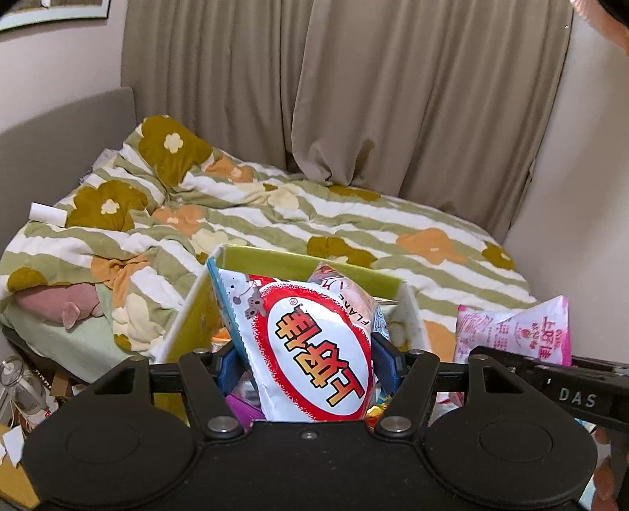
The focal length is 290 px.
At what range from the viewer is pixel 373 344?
0.13 m

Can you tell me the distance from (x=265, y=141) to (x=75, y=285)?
3.517 ft

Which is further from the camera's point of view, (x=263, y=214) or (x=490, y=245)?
(x=490, y=245)

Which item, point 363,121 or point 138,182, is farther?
point 363,121

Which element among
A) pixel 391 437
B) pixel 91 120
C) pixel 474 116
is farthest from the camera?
pixel 474 116

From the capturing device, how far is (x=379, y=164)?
1.27 meters

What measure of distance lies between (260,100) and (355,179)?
1.922 ft

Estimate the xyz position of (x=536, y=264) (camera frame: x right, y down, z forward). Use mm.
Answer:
(1069, -43, 1085)

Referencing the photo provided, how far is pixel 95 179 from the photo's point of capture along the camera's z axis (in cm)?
81.7

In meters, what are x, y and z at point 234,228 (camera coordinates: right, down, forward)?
(-0.238, -0.144, 0.909)

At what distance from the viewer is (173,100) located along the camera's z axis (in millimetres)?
1148

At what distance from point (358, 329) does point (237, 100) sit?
1.39 metres

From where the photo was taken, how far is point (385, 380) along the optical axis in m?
0.12

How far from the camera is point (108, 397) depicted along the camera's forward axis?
0.205ft

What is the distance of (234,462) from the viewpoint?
0.05 m

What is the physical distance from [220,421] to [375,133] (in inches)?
50.84

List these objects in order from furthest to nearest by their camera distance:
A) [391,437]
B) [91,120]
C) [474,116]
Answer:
[474,116] → [91,120] → [391,437]

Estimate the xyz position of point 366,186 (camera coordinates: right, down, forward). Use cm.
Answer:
(27.3, -41.9, 135.2)

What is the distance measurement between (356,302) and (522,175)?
155.2 cm

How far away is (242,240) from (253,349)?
737 mm

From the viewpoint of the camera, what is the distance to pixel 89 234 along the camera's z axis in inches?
24.10

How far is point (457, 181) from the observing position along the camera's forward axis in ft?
4.21

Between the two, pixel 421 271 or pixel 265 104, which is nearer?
pixel 421 271
